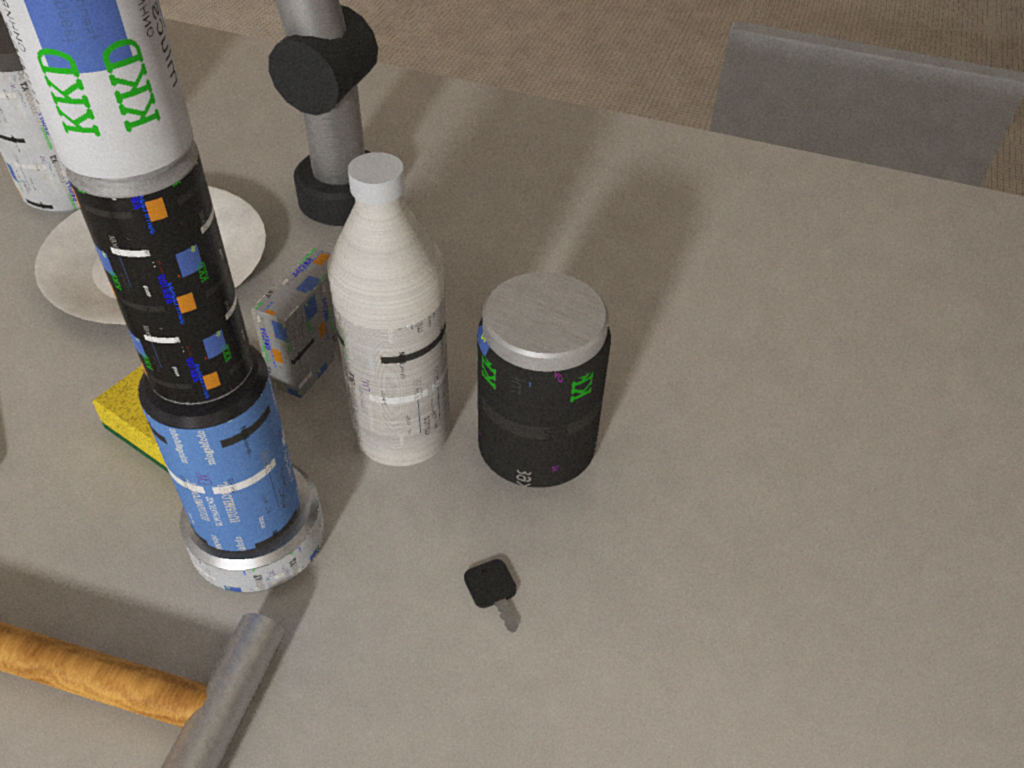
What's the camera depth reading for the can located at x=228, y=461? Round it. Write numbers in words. Nineteen inches
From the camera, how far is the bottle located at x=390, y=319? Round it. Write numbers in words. Twenty-one inches
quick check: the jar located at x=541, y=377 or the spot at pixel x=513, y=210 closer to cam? The jar located at x=541, y=377
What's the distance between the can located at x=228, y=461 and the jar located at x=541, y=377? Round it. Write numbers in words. Seven inches
